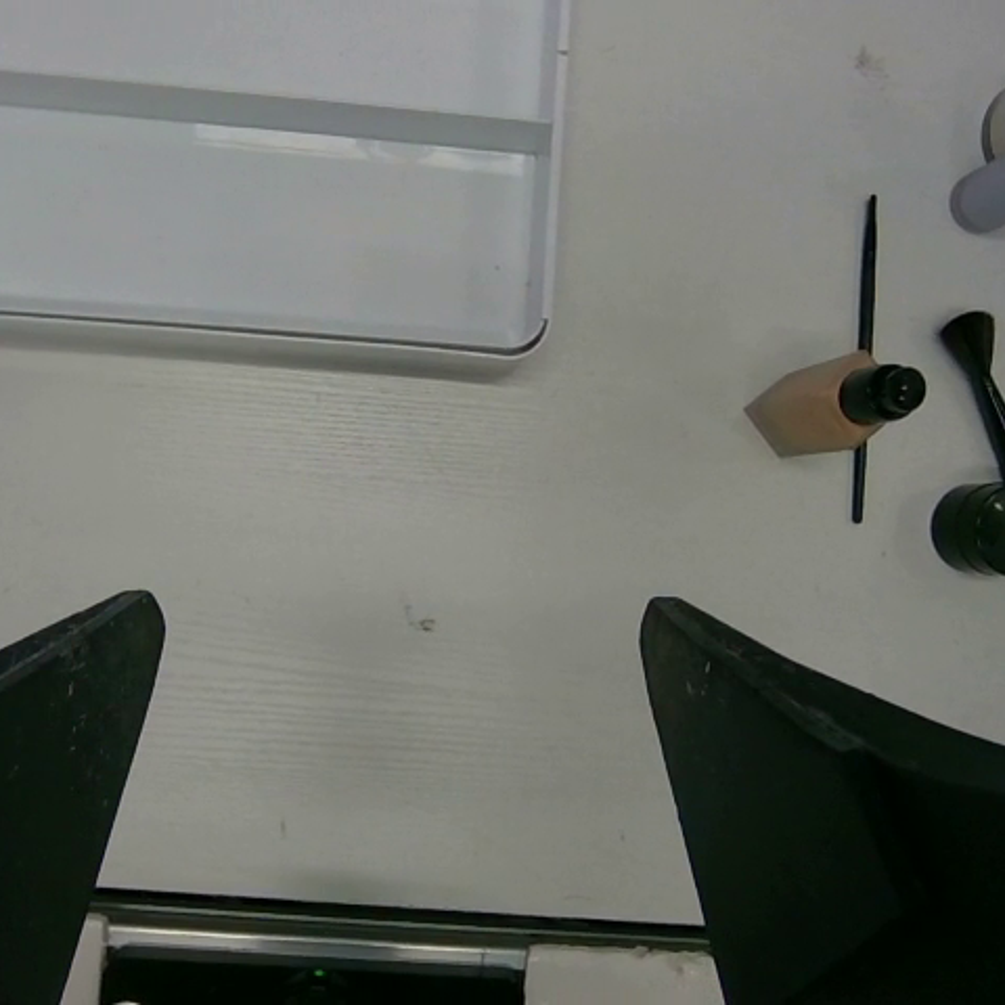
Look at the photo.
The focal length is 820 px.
How wide is the beige bottle where the fingers would close on it?
(a) 7.0 centimetres (b) 2.2 centimetres (c) 3.9 centimetres
-> c
